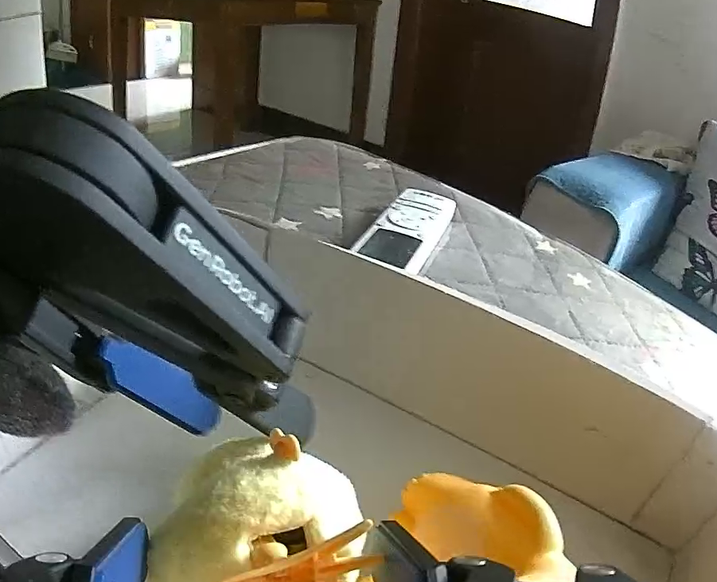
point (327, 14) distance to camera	80.5 inches
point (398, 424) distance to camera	10.0 inches
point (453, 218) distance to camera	19.4 inches
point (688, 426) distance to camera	7.6 inches
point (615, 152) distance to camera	55.0 inches
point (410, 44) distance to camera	86.0 inches
